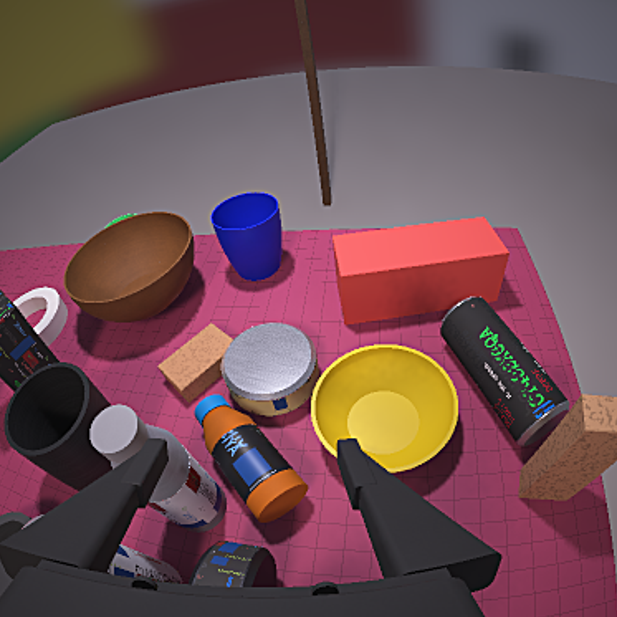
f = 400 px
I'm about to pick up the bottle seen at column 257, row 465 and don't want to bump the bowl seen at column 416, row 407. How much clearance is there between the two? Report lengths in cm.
2.8 centimetres

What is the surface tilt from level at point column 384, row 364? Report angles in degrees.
53 deg

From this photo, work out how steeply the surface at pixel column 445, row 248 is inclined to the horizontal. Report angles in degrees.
0 deg

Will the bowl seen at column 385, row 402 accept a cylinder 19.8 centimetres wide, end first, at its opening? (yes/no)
no

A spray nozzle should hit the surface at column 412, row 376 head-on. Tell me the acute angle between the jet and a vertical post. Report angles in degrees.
49 deg

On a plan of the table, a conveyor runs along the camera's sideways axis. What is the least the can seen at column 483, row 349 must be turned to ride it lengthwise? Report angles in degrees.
71 deg

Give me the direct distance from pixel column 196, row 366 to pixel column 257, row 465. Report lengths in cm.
13.0 centimetres

